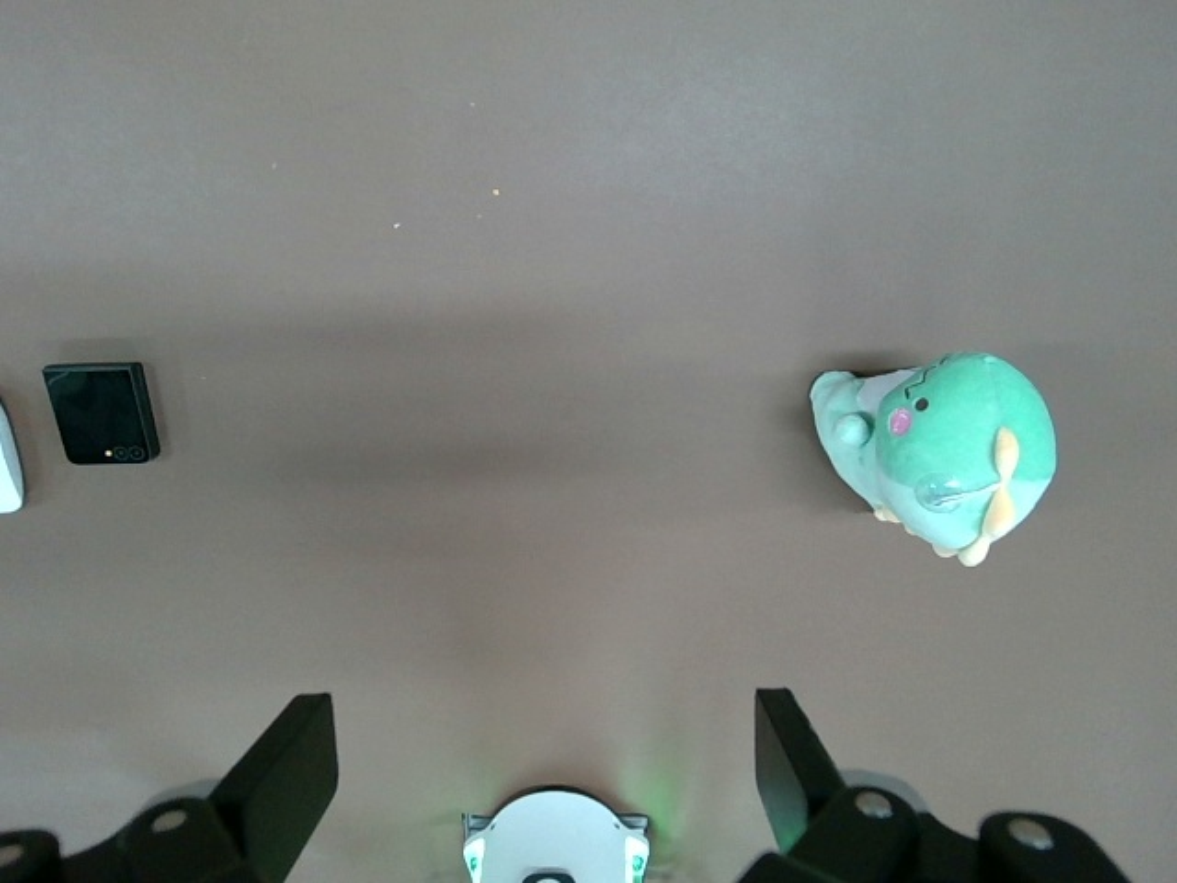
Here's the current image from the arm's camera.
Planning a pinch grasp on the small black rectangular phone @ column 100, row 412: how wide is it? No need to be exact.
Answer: It's about 0.08 m across.
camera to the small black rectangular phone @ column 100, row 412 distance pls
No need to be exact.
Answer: Depth: 0.57 m.
